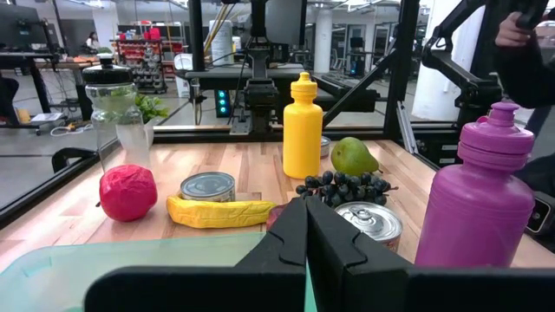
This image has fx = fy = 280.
- If a robot that mixes up left and right were told to grab the one on the left in this view, which of the yellow squeeze bottle located at (303, 112) or the red ball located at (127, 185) would it grab?
= the yellow squeeze bottle
- Would the left-right distance between the yellow squeeze bottle located at (303, 112) and the red ball start shrinking if the yellow squeeze bottle located at (303, 112) rolled toward the left of the picture?
= yes
- Cropping slivers off the image's lower edge, which object is lost sooner, the yellow squeeze bottle located at (303, 112) or the green pear?
= the green pear
- If the gripper ignored the item closer to the image's top edge, which of the yellow squeeze bottle located at (303, 112) or the green pear would it pick?
= the green pear
